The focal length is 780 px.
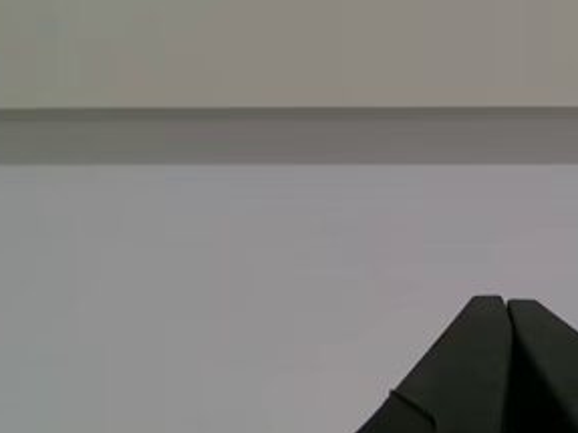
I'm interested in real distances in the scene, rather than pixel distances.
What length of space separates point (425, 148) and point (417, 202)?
0.133ft

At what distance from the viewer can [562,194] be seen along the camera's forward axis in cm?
53.2

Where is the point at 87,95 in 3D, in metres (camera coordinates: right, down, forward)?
(-0.125, -0.078, 0.525)

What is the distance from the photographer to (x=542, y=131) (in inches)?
20.55

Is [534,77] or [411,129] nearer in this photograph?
[534,77]

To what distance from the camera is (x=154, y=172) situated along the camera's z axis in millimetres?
591

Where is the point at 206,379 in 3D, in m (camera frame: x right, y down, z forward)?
(-0.061, 0.126, 0.633)

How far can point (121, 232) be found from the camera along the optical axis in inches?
24.04

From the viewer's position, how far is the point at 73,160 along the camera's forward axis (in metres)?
0.601

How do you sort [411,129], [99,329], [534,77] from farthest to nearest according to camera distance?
[99,329] > [411,129] > [534,77]

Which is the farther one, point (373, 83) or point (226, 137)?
point (226, 137)

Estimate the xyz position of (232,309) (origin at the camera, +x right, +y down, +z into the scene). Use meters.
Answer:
(-0.040, 0.070, 0.611)

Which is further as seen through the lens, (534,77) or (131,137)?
(131,137)

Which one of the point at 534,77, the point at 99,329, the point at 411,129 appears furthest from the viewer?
the point at 99,329

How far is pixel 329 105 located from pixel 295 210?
110 mm

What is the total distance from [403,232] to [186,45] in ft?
0.654

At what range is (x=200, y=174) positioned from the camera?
1.918 feet

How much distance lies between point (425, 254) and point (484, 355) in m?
0.491

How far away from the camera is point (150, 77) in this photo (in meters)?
0.511

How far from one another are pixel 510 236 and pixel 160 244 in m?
0.259

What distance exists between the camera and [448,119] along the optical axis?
1.750 ft

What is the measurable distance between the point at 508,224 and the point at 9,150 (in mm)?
367

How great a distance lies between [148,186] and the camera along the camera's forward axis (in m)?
0.595
